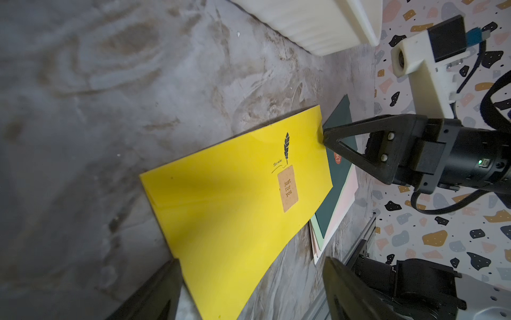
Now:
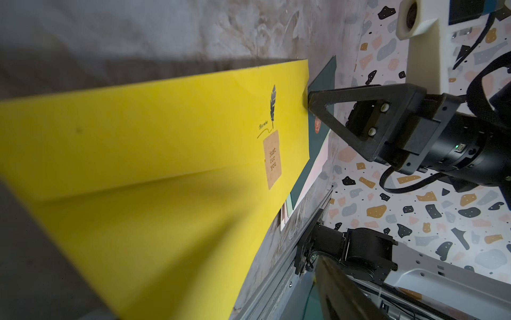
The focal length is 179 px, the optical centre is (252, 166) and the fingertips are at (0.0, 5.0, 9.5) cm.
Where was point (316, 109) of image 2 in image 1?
[330, 144]
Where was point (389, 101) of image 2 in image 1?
[393, 130]
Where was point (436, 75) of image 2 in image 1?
[436, 102]
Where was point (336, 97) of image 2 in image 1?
[346, 132]
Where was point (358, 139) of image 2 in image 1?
[373, 165]
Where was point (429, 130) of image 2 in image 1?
[437, 151]
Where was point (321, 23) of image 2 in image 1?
[325, 79]
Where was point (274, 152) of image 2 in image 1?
[289, 183]
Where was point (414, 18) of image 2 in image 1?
[403, 61]
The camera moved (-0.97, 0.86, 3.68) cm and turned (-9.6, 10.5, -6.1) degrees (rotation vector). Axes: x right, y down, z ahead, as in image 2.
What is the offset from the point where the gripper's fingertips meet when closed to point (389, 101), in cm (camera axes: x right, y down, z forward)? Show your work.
Match in image 1: (393, 130)
Lens distortion: small
Without the rotation = (393, 130) rotated by (9.6, -10.5, 6.1) degrees = (354, 116)
Disparity in x = 354 - 389 = -35 px
Pixels from centre = 354 - 252 = 102 px
Depth = (focal length * move right - pixels from centre * move ahead) / disparity = (179 * (-0.97) - 102 * 3.68) / (-35) = (-173.63 - 375.36) / (-35) = -548.99 / (-35) = 15.7 cm
Right of the camera: about 12.0 cm
Down from the camera: about -5.4 cm
Offset = (right, down, depth) - fingertips = (12.0, -5.4, 15.7) - (0.0, 5.0, 9.5) = (12.0, -10.4, 6.2) cm
Between the fingers? no
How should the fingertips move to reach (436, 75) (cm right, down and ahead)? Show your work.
Match in image 1: (436, 102)
Lens distortion: small
Without the rotation = (436, 102) rotated by (9.6, -10.5, 6.1) degrees = (393, 96)
Disparity in x = 393 - 436 = -43 px
Pixels from centre = 393 - 252 = 141 px
Depth = (focal length * move right - pixels from centre * move ahead) / disparity = (179 * (-0.97) - 141 * 3.68) / (-43) = (-173.63 - 518.88) / (-43) = -692.51 / (-43) = 16.1 cm
Right of the camera: about 16.6 cm
Down from the camera: about -7.7 cm
Offset = (right, down, depth) - fingertips = (16.6, -7.7, 16.1) - (0.0, 5.0, 9.5) = (16.6, -12.7, 6.6) cm
Between the fingers? no
